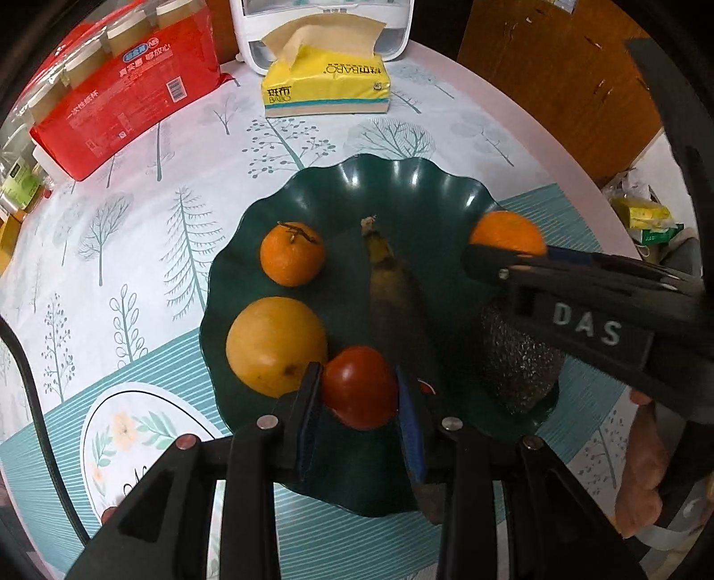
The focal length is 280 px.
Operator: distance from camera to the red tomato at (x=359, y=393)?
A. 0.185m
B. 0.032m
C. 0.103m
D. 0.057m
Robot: C
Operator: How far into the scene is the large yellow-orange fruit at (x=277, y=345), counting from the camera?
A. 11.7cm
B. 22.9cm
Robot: A
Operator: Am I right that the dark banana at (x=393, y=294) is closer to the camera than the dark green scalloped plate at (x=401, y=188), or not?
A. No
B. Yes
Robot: B
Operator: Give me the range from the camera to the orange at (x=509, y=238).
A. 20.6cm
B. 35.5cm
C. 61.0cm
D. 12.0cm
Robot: D
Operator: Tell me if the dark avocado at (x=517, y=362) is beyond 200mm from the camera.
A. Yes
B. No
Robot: B
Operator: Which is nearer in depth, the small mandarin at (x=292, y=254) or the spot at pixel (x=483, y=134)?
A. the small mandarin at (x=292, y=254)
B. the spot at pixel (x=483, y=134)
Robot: A
